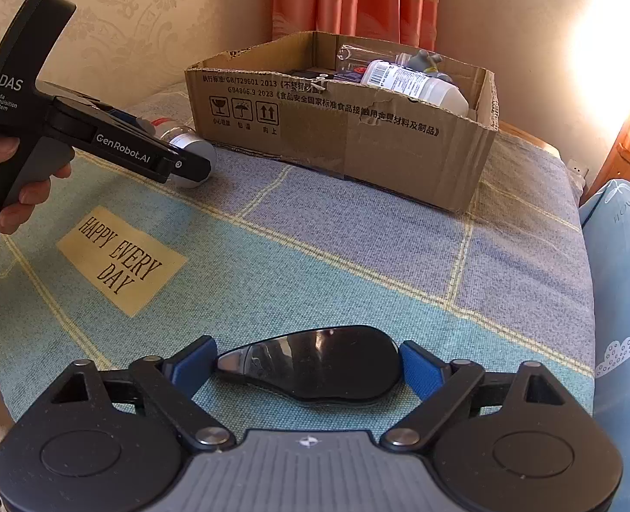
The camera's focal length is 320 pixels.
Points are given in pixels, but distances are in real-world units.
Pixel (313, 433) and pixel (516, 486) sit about 1.6 in from each other.
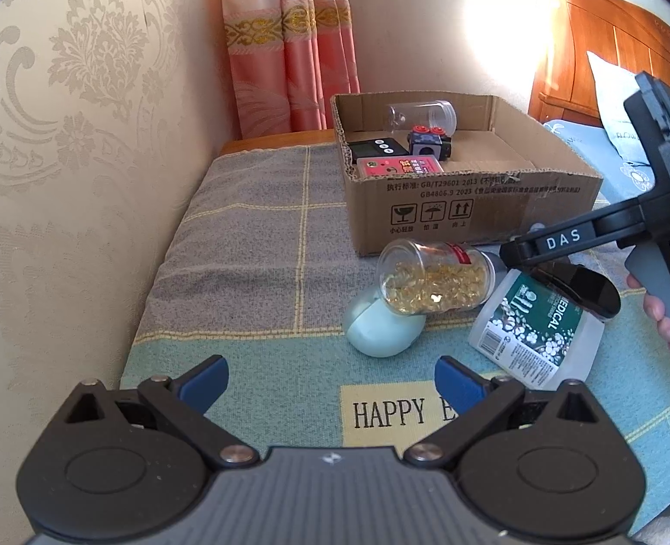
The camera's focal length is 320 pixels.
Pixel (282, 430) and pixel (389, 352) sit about 3.3 in from each other.
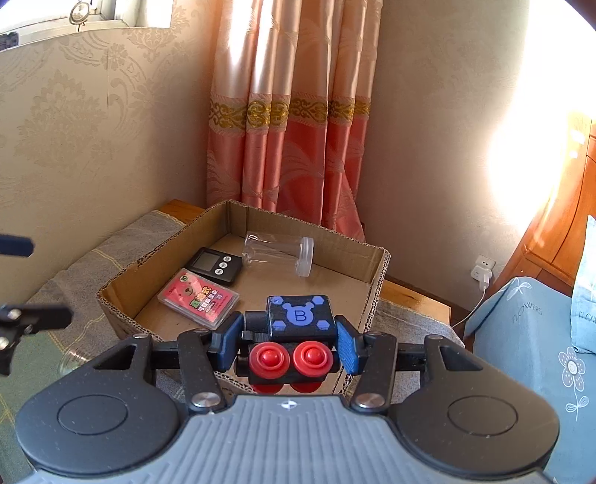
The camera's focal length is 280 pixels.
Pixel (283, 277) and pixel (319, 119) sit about 16.0 in from each other.
